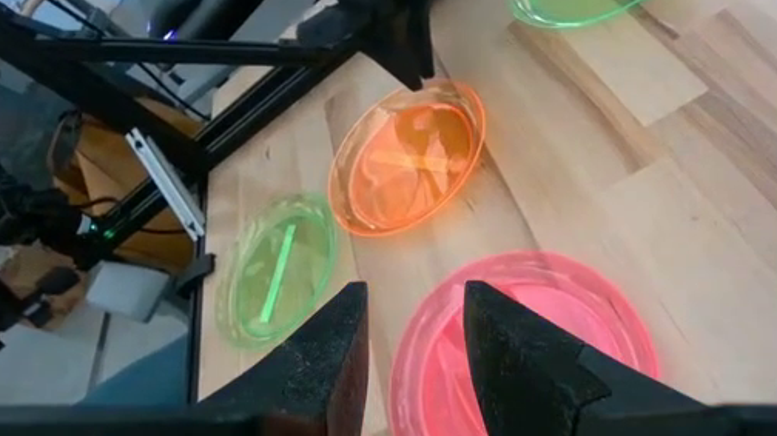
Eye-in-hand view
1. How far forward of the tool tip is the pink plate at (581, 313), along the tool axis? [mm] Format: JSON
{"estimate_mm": 149}
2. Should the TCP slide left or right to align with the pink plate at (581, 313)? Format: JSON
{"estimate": "right"}
